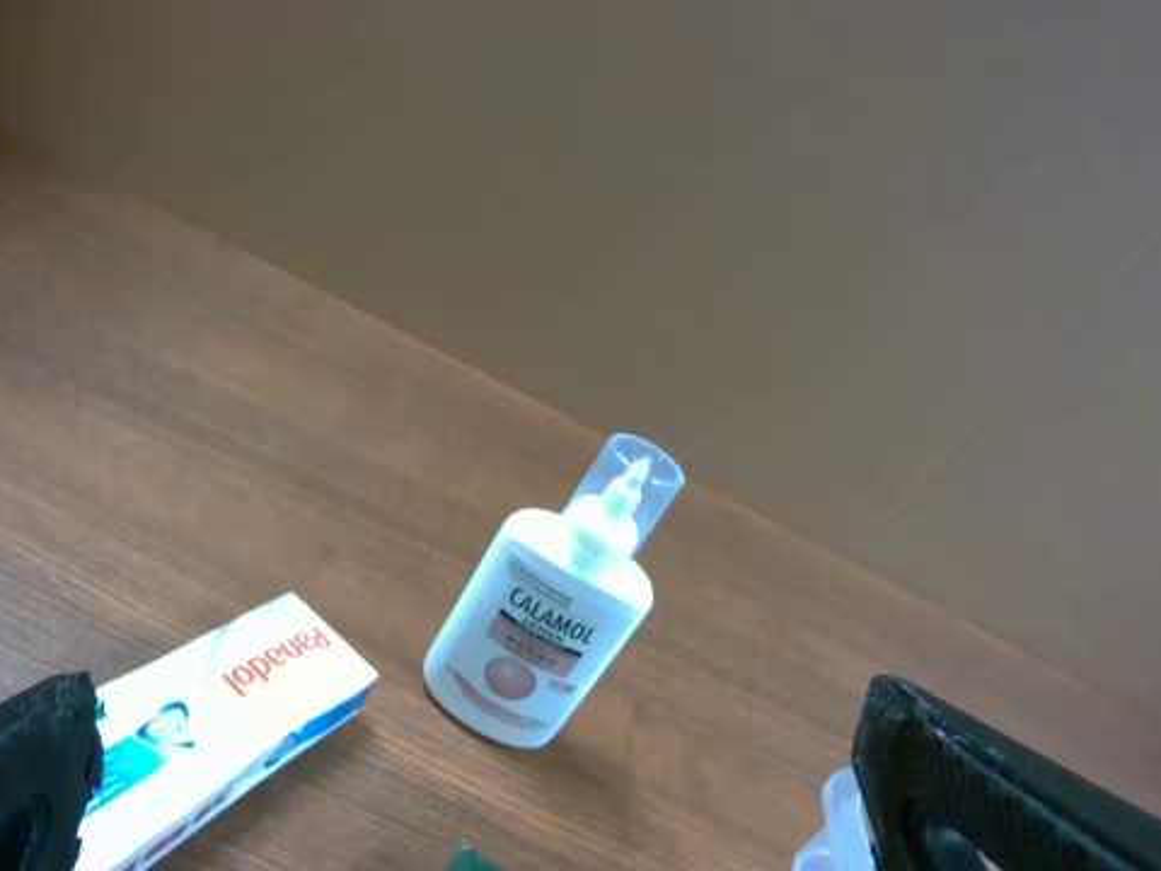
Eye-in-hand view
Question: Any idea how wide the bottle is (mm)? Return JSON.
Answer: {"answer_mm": 62}

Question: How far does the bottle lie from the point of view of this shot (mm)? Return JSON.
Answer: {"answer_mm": 289}

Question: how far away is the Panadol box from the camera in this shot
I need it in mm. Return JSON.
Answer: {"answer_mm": 252}

